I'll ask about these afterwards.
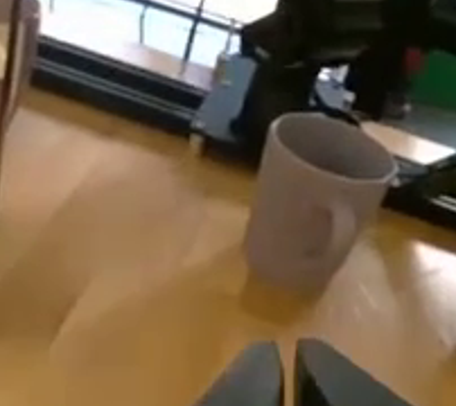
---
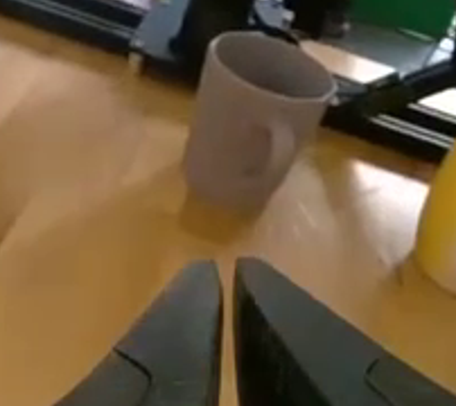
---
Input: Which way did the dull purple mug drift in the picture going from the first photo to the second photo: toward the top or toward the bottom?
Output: toward the top
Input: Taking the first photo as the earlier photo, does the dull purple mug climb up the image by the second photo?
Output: yes
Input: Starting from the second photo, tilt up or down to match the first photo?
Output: up
